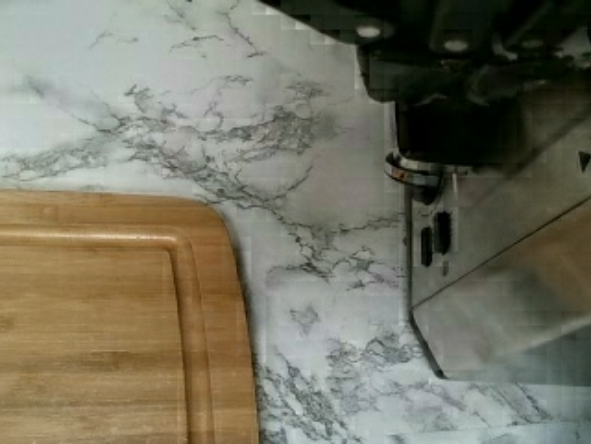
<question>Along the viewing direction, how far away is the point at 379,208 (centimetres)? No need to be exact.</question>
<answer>28 centimetres.</answer>
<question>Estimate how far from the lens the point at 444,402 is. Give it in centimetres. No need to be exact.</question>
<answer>25 centimetres.</answer>
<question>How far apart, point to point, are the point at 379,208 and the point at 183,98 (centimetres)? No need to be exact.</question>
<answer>11 centimetres.</answer>
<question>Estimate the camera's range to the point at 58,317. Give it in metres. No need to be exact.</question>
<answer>0.22 metres.</answer>
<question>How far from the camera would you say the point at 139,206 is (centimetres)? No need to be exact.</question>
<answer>25 centimetres.</answer>
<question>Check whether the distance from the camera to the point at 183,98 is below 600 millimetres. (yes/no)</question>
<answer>Yes.</answer>
